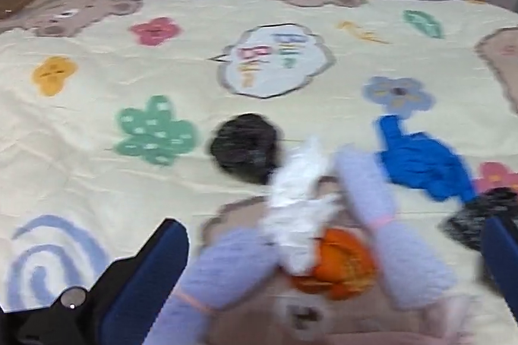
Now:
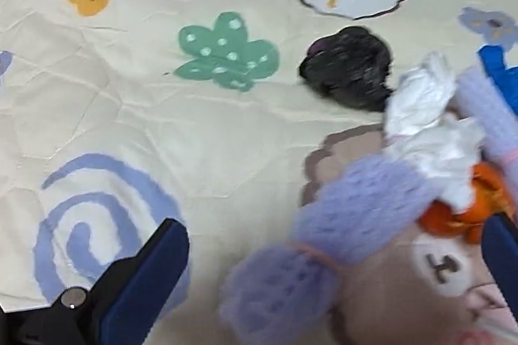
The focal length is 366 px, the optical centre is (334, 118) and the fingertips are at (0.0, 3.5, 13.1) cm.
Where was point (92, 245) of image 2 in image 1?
[47, 282]
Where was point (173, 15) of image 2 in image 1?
[114, 98]
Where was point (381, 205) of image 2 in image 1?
[237, 266]
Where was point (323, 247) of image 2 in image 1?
[192, 294]
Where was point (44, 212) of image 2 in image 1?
[13, 257]
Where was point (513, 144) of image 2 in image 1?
[381, 213]
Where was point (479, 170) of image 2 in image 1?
[335, 239]
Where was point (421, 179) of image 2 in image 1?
[271, 247]
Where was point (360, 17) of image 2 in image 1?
[270, 96]
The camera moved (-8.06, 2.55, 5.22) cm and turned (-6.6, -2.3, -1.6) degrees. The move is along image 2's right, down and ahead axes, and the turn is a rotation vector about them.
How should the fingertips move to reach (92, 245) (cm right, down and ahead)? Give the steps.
Same point in image 1: (47, 282)
Lens distortion: too large to triangulate
Estimated depth ≈ 17.0 cm
Right of the camera ≈ -14.1 cm
Down from the camera ≈ 7.5 cm
Offset = (right, down, depth) − fingertips = (-14.1, 7.5, 17.0) − (0.0, 3.5, 13.1) = (-14.1, 4.0, 3.9) cm
Between the fingers? no
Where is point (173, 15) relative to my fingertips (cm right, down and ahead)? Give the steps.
Same point in image 1: (114, 98)
Lens distortion: too large to triangulate
Estimated depth ≈ 30.9 cm
Right of the camera ≈ -15.0 cm
Down from the camera ≈ -9.6 cm
Offset = (right, down, depth) − fingertips = (-15.0, -9.6, 30.9) − (0.0, 3.5, 13.1) = (-15.0, -13.1, 17.8) cm
Between the fingers? no
